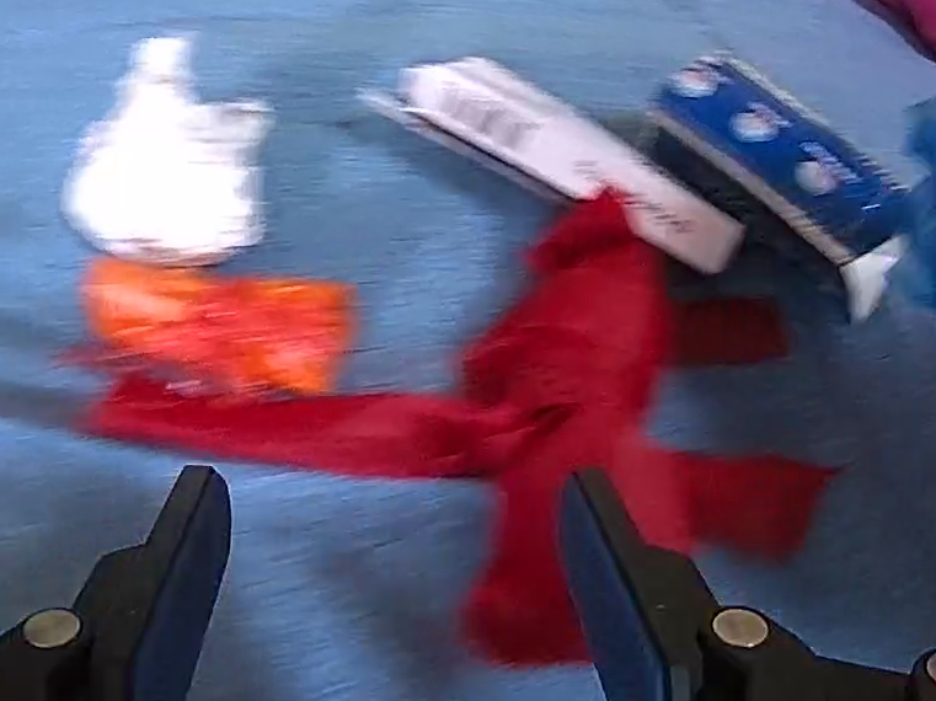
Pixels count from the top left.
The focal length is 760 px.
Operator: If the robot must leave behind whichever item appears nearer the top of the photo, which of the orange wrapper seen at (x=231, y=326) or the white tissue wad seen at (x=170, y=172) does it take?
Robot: the orange wrapper
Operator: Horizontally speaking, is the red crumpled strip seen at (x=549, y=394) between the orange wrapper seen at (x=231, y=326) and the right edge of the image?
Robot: yes
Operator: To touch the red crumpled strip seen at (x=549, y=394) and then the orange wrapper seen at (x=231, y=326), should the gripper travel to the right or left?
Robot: left
